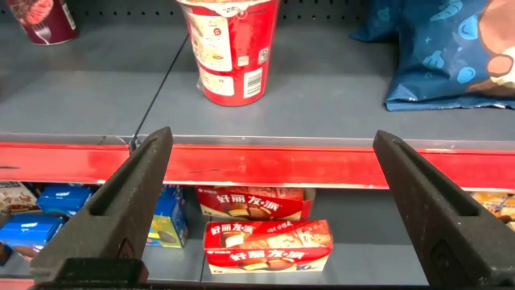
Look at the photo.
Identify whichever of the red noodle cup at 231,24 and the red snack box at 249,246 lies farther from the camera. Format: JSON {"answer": "red snack box"}
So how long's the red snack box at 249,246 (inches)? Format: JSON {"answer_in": 9.0}
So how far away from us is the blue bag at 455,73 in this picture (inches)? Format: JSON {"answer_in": 9.6}
